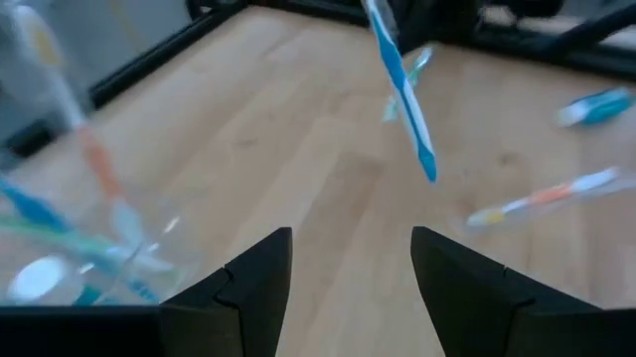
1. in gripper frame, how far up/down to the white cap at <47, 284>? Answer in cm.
Go 4.4 cm down.
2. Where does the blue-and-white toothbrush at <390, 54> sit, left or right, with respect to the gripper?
Right.
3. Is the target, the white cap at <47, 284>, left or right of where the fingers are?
I'd say left.
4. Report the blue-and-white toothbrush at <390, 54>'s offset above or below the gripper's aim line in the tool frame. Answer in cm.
Go 6.3 cm up.
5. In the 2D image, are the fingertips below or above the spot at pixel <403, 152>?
The fingertips appear below the spot at pixel <403, 152> in the 2D image.
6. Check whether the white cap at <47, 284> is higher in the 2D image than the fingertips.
No.
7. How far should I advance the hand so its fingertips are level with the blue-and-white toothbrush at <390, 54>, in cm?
Close to 15.0 cm.
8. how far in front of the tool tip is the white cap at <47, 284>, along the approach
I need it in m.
That'd be 0.031 m.
